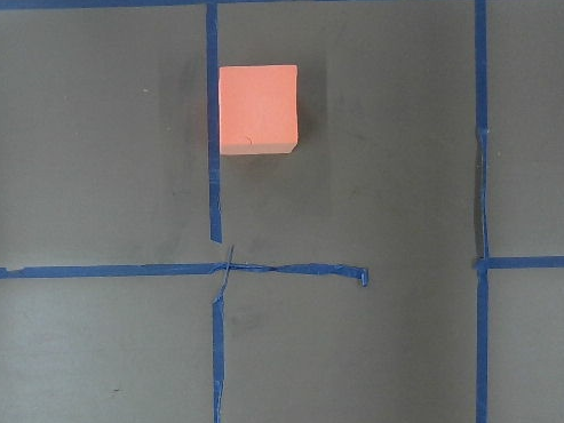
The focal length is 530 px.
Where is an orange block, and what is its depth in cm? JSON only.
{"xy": [259, 125], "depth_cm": 41.5}
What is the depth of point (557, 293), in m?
0.48
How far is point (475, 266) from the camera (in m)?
0.48
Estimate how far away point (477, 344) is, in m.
0.48
